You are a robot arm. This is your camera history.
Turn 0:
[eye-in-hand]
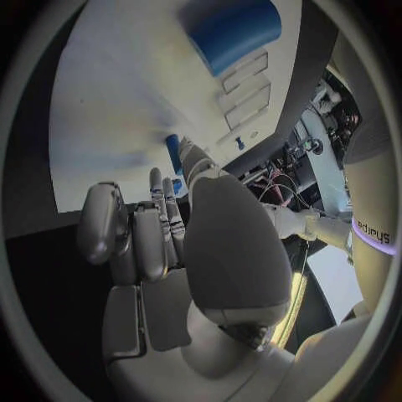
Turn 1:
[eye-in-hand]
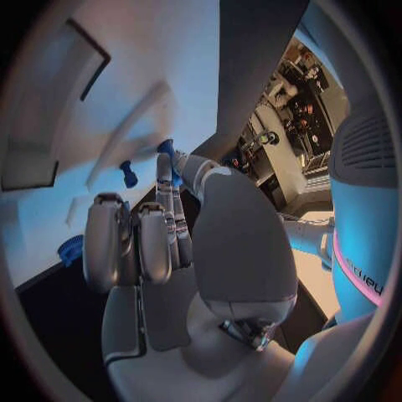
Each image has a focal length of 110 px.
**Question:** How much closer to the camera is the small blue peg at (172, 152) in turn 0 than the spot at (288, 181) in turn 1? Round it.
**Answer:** 2.14 m

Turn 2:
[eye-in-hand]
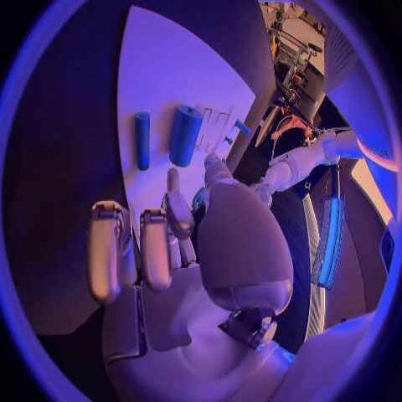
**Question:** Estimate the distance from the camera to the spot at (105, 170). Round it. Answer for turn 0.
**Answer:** approximately 0.12 m

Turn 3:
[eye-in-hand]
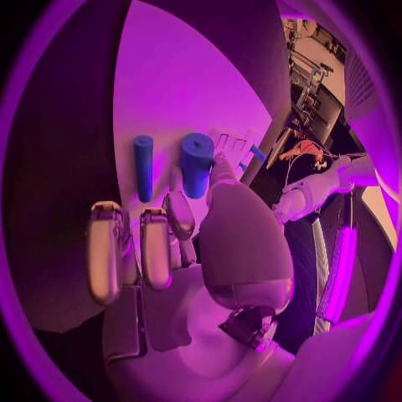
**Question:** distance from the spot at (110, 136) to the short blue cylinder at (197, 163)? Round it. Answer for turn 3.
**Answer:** approximately 0.08 m

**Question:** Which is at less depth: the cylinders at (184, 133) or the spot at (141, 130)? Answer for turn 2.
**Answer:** the spot at (141, 130)

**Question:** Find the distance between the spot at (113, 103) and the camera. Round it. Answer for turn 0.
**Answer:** approximately 0.06 m

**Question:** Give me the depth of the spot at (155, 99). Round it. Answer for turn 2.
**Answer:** approximately 0.09 m

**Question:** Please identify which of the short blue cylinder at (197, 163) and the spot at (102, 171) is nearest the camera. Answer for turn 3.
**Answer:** the spot at (102, 171)

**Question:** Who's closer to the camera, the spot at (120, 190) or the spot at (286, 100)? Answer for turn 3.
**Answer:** the spot at (120, 190)

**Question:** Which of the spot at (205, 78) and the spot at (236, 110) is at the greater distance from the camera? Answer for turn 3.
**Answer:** the spot at (236, 110)

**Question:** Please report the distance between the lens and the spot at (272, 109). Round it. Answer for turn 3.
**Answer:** approximately 0.24 m

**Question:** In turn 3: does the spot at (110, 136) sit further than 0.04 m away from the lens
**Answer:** yep

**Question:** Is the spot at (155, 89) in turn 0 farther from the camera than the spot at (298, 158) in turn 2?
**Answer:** nope

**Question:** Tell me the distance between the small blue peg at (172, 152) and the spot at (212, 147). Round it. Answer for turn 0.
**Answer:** approximately 0.11 m

